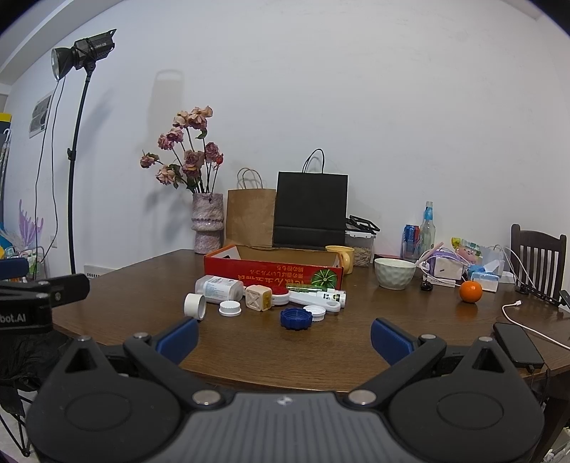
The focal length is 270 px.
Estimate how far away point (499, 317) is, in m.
0.455
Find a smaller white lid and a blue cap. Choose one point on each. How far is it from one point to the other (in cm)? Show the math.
Smaller white lid: at (228, 307), depth ≈ 46.6 cm
Blue cap: at (294, 319), depth ≈ 42.3 cm
Gap across the image ≈ 11.7 cm
Depth gap = 46.6 - 42.3 = 4.3 cm
Straight-line distance = sqrt(gap across the image^2 + depth gap^2) = sqrt(11.7^2 + 4.3^2) = 12.5 cm
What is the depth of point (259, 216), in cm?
100.6
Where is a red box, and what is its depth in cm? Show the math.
Pixel: (254, 266)
Edge pixels: (204, 263), (342, 272)
Span in pixels = sqrt((342 - 204)^2 + (272 - 263)^2) = 138 px
Actual span ≈ 32.5 cm
Depth = focal length * actual span / span in pixels = 270 * 32.5 / 138 = 63.6 cm
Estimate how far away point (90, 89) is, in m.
1.094
